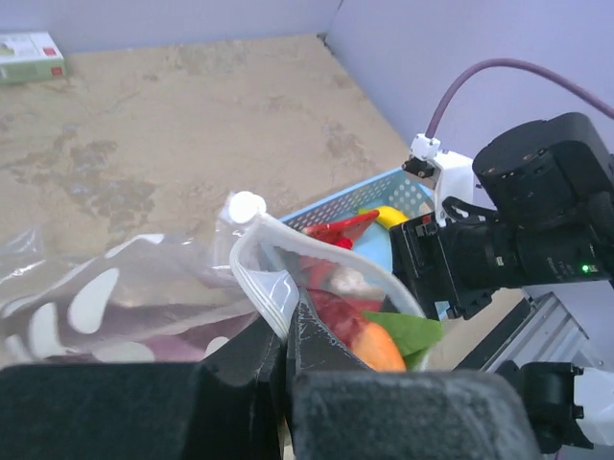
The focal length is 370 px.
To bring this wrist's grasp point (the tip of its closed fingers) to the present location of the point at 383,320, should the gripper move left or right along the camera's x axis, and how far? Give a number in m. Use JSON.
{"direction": "right", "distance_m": 0.051}

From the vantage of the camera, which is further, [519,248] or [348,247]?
[348,247]

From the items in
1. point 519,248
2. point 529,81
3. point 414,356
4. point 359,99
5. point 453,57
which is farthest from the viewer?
point 359,99

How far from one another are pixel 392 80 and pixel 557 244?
0.62 metres

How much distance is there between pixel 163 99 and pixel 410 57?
0.47 meters

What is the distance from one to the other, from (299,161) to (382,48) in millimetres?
347

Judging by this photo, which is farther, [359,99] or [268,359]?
[359,99]

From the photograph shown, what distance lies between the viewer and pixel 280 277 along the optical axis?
132 mm

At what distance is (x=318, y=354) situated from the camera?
82mm

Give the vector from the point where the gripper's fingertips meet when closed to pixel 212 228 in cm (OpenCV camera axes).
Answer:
(-12.7, -3.1, 36.1)

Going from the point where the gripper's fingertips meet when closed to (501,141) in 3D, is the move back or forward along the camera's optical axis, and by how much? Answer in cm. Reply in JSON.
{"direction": "forward", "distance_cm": 10.8}

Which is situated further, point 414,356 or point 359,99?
point 359,99

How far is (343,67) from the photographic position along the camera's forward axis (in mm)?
815

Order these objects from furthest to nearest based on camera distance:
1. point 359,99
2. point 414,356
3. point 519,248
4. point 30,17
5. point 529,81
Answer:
point 359,99, point 529,81, point 30,17, point 519,248, point 414,356

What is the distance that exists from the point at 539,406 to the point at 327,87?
638 millimetres

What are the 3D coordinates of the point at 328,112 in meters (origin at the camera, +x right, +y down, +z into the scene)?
(0.032, -0.233, 0.719)

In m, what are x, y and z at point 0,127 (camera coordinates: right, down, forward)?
(-0.397, -0.134, 0.470)

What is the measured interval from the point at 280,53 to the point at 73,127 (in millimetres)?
426

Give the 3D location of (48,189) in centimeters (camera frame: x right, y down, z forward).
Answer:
(-32.5, -5.4, 45.4)

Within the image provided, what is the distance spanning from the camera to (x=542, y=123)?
23.7 centimetres

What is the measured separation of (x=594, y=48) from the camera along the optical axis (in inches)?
20.30

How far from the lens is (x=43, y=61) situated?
0.51 metres

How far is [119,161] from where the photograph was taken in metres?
0.51

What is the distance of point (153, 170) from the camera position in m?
0.52

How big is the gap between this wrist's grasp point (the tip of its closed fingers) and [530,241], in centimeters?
20.7

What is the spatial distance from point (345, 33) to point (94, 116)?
569 millimetres

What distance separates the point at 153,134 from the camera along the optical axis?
1.800ft
